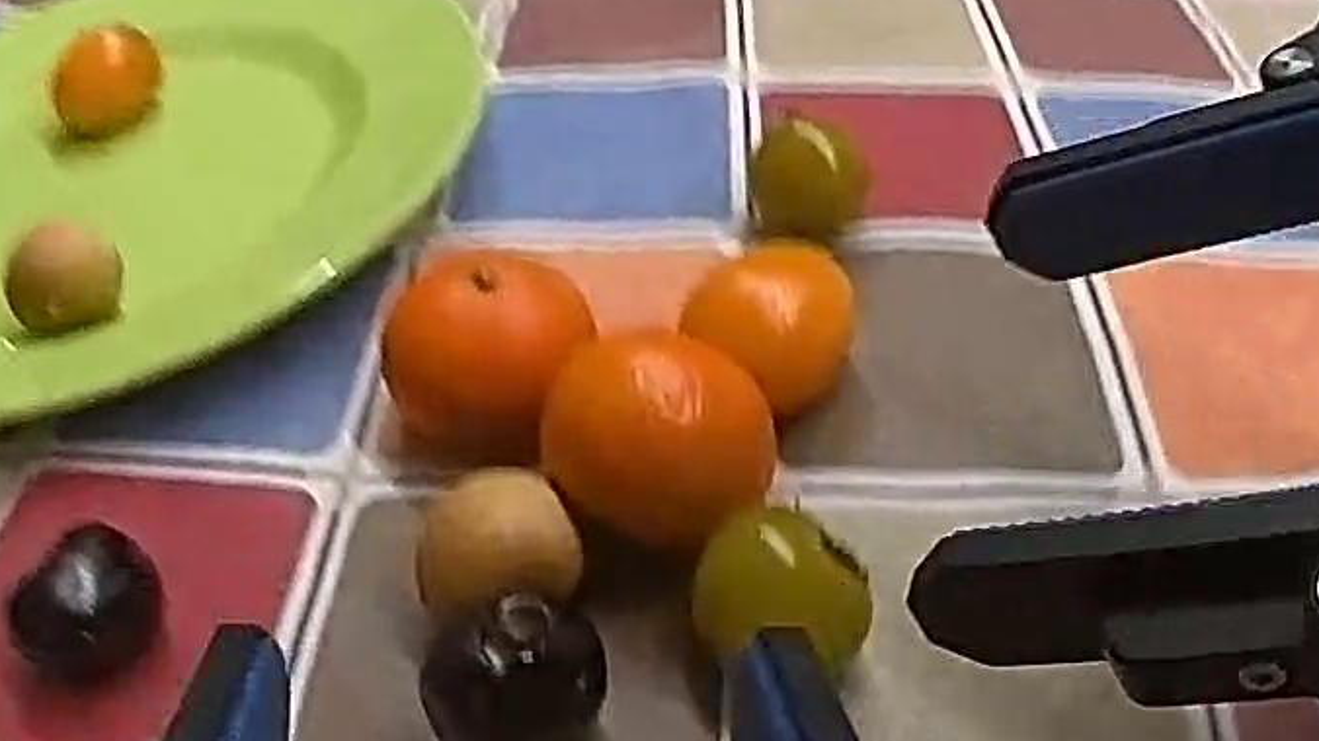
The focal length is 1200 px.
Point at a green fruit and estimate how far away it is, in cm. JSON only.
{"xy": [785, 582], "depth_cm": 16.8}
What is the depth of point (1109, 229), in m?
0.146
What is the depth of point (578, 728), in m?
0.167
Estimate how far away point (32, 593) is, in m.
0.189
